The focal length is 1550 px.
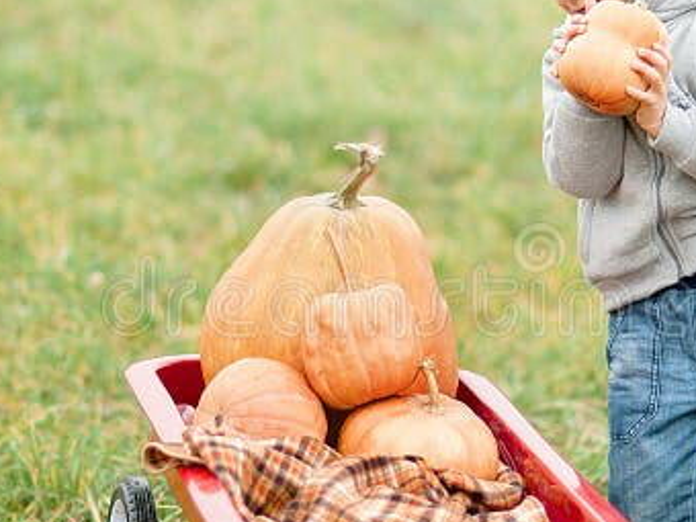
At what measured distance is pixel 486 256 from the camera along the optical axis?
5.87m

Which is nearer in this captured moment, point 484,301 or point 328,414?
point 328,414

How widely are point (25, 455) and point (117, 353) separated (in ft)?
2.75

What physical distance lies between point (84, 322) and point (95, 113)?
7.54ft

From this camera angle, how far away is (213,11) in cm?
905

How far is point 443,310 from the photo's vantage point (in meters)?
3.43

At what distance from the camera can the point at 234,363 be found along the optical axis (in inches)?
130

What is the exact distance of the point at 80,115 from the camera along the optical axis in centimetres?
717

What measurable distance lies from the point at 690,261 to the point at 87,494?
1712 mm

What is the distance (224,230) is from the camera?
5.95 m

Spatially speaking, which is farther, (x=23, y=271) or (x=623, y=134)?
(x=23, y=271)

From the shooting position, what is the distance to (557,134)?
3224 mm

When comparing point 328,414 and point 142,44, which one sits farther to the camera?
point 142,44

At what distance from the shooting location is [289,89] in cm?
769

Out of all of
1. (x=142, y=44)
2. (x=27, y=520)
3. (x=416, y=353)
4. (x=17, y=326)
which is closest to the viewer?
(x=416, y=353)

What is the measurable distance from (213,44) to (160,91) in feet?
2.89

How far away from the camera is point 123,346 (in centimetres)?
503

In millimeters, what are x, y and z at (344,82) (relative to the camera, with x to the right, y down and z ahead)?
(-14, -897, 7834)

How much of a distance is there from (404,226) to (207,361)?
53cm

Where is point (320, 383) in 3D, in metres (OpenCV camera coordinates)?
(-0.06, 0.25, 3.21)

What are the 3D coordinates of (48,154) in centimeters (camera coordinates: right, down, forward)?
(-128, -45, 667)

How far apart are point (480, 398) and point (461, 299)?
225 centimetres

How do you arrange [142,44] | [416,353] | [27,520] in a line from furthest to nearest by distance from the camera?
[142,44]
[27,520]
[416,353]
